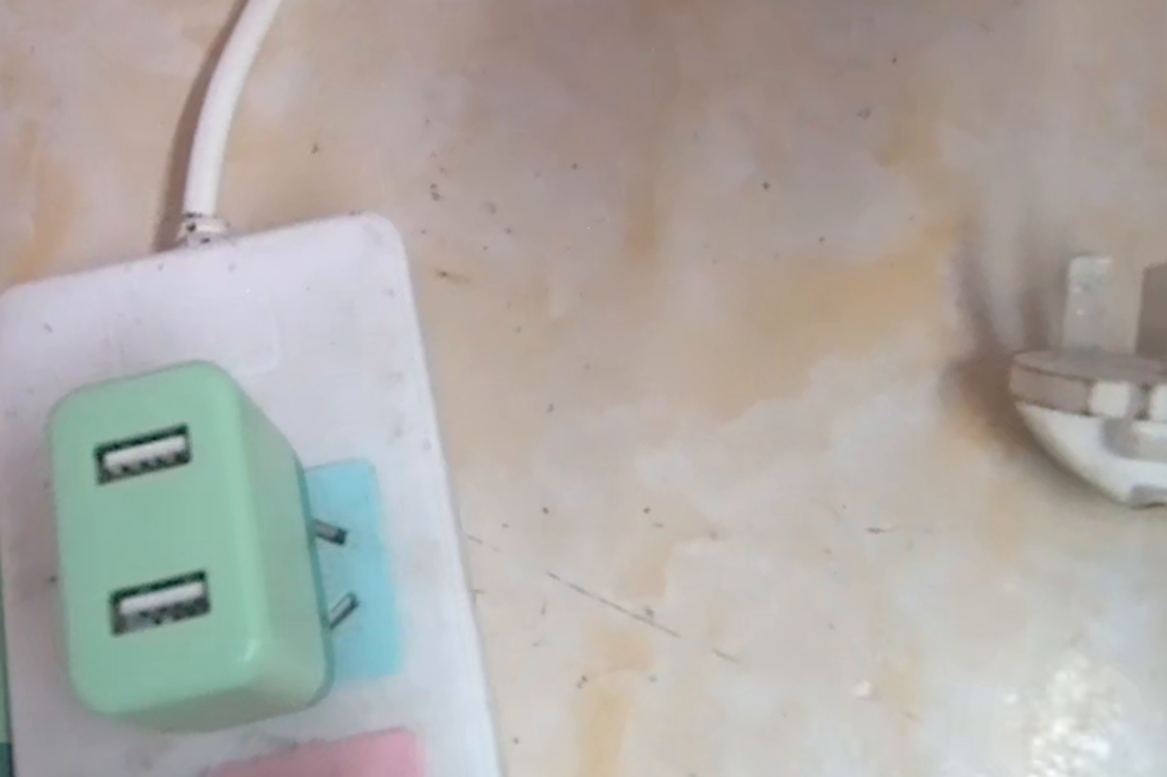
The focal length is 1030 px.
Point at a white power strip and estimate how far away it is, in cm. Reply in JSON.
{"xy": [283, 306], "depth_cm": 18.3}
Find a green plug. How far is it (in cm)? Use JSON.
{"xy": [182, 502], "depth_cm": 12.8}
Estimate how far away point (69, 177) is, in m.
0.226
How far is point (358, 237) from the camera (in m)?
0.185
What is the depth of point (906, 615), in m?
0.192
